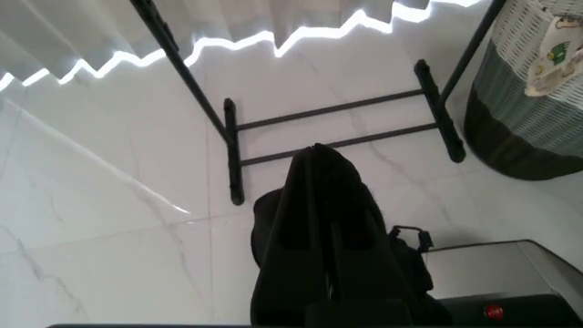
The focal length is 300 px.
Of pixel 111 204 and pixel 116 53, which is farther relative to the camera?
pixel 116 53

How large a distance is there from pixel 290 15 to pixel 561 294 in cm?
113.9

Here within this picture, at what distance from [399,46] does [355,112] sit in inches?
13.94

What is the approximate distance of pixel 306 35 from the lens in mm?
1197

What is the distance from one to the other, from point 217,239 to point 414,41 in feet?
3.364

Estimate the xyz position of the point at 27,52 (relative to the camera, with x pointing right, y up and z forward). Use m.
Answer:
(-0.981, 0.429, 1.088)

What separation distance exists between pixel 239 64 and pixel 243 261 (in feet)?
2.480

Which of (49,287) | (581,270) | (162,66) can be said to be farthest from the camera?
(162,66)

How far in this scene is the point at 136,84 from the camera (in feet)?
3.858

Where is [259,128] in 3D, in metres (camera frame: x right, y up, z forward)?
(-0.109, 0.136, 1.046)

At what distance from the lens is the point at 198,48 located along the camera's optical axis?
1.206 m

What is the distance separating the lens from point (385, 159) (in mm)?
951

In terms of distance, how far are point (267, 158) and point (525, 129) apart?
28.04 inches

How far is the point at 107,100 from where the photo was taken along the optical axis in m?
1.157

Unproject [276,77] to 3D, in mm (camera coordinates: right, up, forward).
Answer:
(-51, 339, 1129)

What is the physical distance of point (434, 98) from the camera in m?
0.999

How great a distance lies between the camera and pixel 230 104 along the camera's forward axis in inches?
41.69

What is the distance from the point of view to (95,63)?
3.853 ft

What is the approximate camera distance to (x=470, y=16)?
115.3 centimetres

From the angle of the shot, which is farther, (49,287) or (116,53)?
(116,53)

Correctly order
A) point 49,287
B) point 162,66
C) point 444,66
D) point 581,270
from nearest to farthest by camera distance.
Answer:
point 581,270 → point 49,287 → point 444,66 → point 162,66

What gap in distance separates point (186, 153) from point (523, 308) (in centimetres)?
97.9
